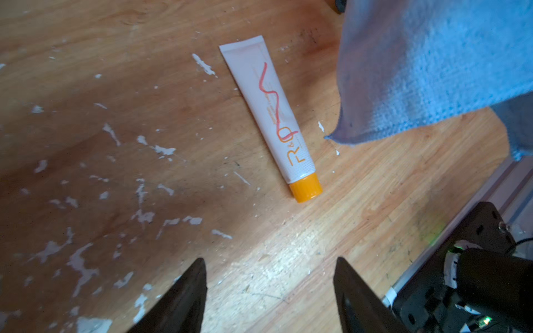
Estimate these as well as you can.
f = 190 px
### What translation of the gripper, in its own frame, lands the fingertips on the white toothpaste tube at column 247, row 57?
Left: 0.8 in, up: 3.6 in and forward: 6.3 in

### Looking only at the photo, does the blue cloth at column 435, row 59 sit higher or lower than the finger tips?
Higher

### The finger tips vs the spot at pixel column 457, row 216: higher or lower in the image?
Lower

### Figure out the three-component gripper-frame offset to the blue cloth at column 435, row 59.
Right: 3.3 in, up: 3.5 in and forward: 1.6 in

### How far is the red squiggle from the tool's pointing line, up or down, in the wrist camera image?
Up: 2.5 in

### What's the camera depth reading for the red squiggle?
7.4 in

